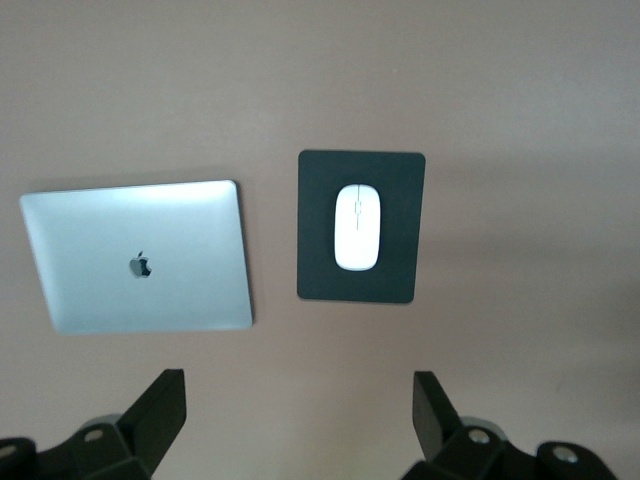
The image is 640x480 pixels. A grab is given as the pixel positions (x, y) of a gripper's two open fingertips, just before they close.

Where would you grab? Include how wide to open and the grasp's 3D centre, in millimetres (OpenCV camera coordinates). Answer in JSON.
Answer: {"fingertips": [[327, 226], [386, 226]], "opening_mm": 77, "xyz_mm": [45, -24, 518]}

